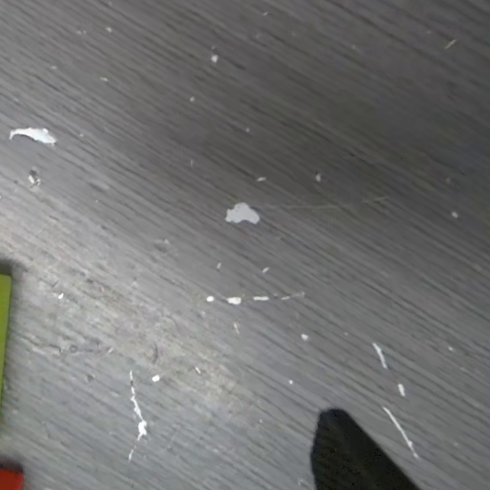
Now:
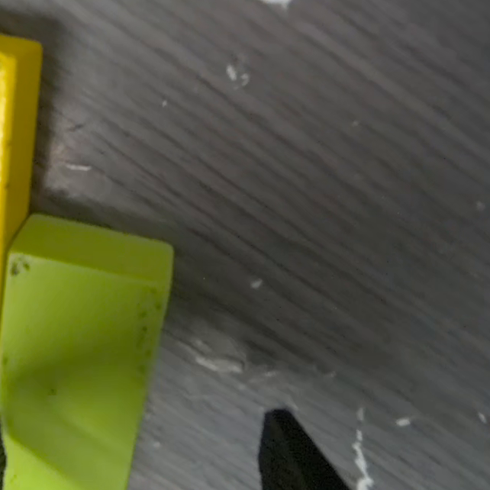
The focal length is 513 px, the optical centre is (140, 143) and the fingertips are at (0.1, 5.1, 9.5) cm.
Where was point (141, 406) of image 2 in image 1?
out of view
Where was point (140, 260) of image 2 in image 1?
out of view
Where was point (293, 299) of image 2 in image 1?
[81, 304]
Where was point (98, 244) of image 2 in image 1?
out of view
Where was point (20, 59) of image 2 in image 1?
out of view
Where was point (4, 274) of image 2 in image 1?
out of view
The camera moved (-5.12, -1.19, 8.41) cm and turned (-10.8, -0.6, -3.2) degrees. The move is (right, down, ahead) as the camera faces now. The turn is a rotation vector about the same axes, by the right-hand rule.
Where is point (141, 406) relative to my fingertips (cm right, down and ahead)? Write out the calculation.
Match in image 1: out of view, so can't triangulate
Depth by eye ≈ 9.7 cm
Right of the camera ≈ 0.0 cm
Down from the camera ≈ 4.7 cm
From the fingertips = (right, down, depth) − fingertips = (0.0, 4.7, 9.7) − (0.1, 5.1, 9.5) = (-0.1, -0.4, 0.2) cm
If I closed now, would that point be between the fingertips? yes
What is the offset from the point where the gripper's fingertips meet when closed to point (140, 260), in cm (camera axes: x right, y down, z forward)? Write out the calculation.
Match in image 1: out of view, so can't triangulate
Depth by eye ≈ 9.4 cm
Right of the camera ≈ 0.0 cm
Down from the camera ≈ 2.0 cm
From the fingertips = (right, down, depth) − fingertips = (0.0, 2.0, 9.4) − (0.1, 5.1, 9.5) = (-0.1, -3.1, -0.1) cm
If I closed now, would that point be between the fingertips? no
